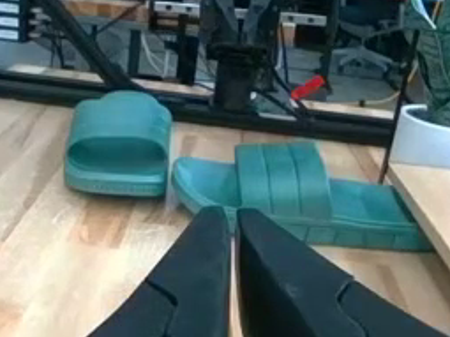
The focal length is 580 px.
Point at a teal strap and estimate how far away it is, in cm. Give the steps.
Pixel: (281, 170)
Edges: (239, 184), (327, 179)
Span in pixels = √((327 - 239)² + (184 - 179)²) = 88 px
Real span ≈ 7.5 cm
Distance = focal length × real span / span in pixels = 580 × 7.5 / 88 = 49.4 cm
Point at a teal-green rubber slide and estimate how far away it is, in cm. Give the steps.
Pixel: (115, 164)
Edges: (67, 139), (169, 147)
Span in pixels = √((169 - 67)² + (147 - 139)²) = 102 px
Real span ≈ 9.7 cm
Distance = focal length × real span / span in pixels = 580 × 9.7 / 102 = 55.2 cm
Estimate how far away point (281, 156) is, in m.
0.519
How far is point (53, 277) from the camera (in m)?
0.406
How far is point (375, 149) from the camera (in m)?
0.734
